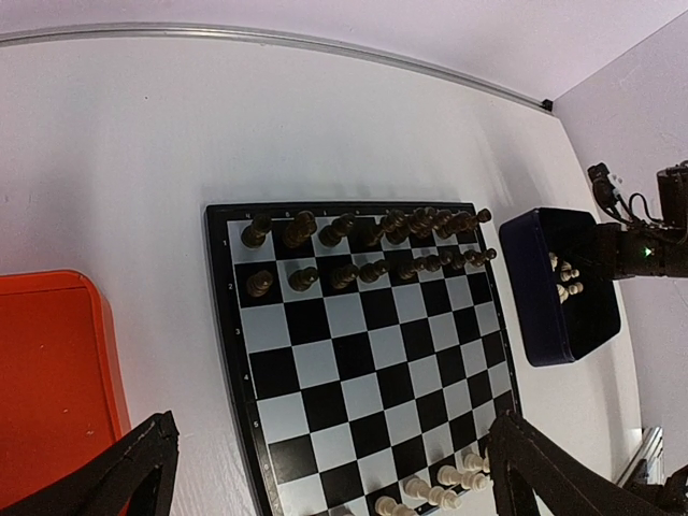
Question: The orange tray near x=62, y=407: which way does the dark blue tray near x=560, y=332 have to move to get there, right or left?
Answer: left

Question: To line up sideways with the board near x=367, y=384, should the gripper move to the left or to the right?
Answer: right

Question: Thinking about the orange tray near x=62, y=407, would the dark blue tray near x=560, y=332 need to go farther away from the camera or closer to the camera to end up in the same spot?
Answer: closer

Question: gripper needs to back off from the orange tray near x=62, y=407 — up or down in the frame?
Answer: up

